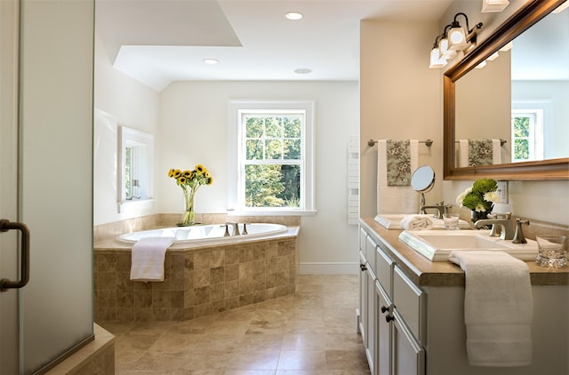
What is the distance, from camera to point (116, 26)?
319 centimetres

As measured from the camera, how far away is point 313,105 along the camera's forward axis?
15.4 feet

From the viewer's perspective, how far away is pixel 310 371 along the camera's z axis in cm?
231

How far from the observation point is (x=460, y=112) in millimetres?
2455

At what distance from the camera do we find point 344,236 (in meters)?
4.71

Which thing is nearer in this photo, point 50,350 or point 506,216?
point 50,350

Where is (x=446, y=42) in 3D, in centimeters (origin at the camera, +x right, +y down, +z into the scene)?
(101, -91, 239)

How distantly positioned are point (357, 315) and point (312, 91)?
2825mm

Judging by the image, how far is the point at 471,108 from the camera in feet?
7.48

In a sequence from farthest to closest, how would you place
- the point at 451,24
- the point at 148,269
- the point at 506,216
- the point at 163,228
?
1. the point at 163,228
2. the point at 148,269
3. the point at 451,24
4. the point at 506,216

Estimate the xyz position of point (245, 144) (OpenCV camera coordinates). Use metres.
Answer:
(-0.49, -0.55, 4.85)

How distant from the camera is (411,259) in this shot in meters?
1.29

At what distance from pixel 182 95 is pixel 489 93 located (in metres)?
3.67

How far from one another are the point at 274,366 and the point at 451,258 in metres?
1.60

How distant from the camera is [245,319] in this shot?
3.22 meters

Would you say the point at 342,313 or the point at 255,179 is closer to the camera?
the point at 342,313

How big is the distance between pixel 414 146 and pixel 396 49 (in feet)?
2.45

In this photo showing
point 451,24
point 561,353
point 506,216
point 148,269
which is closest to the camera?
point 561,353

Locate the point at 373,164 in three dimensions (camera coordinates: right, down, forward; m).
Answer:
(0.68, -0.17, 2.91)

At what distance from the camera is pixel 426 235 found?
1.73 meters

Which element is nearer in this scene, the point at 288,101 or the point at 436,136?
the point at 436,136

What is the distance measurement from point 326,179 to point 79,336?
3.72 m

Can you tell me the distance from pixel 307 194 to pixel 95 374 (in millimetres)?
3646
